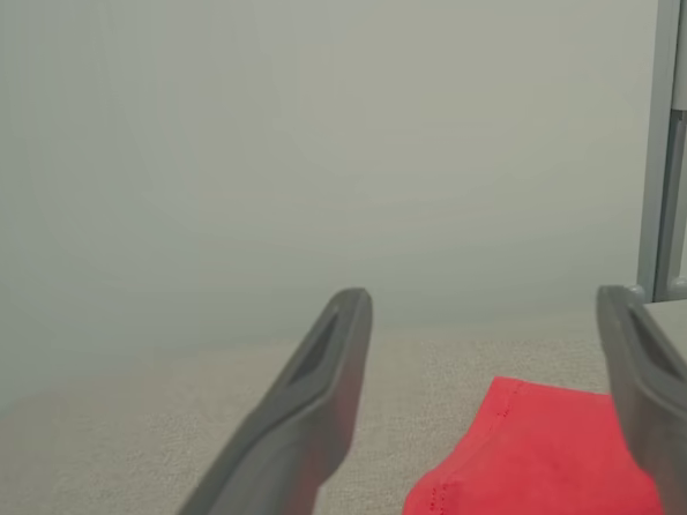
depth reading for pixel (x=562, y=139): 67.7 cm
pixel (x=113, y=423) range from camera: 44.7 cm
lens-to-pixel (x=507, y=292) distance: 76.2 cm
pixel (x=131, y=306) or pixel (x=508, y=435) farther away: pixel (x=131, y=306)
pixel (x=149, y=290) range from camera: 78.8 cm
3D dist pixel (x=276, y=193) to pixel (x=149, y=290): 20.6 cm
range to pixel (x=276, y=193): 73.1 cm
